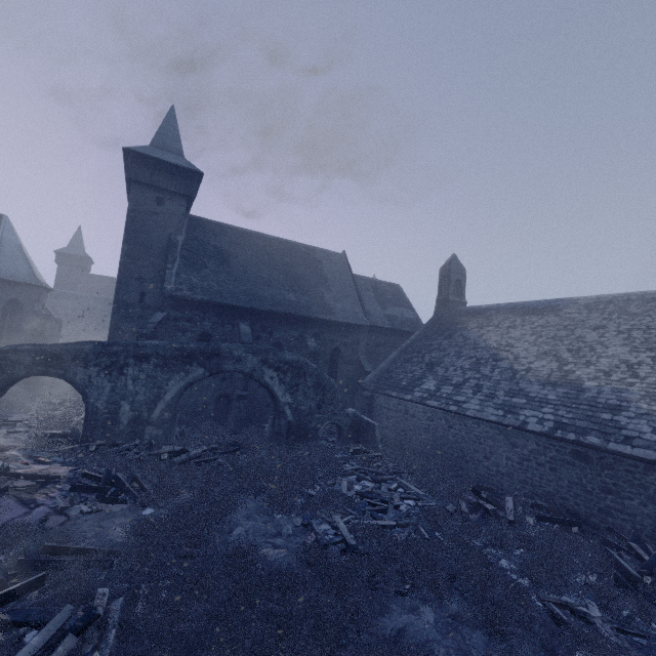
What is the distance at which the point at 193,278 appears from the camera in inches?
749

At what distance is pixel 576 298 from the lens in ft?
56.3

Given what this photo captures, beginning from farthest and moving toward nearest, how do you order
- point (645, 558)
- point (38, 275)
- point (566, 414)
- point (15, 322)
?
point (38, 275) > point (15, 322) > point (566, 414) > point (645, 558)

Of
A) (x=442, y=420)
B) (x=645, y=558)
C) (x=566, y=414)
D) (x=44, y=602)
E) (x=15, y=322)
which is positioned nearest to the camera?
(x=44, y=602)

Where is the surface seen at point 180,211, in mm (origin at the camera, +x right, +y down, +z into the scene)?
(-9200, -7277, 20516)

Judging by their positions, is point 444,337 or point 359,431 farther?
point 444,337

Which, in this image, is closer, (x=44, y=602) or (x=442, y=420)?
(x=44, y=602)

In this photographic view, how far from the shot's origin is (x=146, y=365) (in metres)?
13.7

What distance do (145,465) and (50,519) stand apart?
3.51 meters

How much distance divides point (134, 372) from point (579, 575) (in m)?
15.8

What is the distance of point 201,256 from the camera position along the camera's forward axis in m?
20.4

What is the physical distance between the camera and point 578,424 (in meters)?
11.2

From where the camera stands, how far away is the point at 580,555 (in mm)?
8672

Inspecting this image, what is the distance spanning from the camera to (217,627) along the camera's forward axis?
17.5ft

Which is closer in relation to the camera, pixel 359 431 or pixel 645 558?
pixel 645 558

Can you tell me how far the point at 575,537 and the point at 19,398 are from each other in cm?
2926

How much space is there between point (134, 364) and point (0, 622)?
371 inches

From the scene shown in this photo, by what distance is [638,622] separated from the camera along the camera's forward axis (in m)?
6.62

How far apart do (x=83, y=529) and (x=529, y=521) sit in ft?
41.3

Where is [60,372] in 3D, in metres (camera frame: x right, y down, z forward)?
(-10.21, 1.70, 12.54)

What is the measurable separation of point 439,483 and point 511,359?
738 cm

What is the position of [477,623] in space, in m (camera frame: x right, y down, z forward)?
(2.72, 5.40, 5.99)

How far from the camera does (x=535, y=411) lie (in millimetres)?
12648
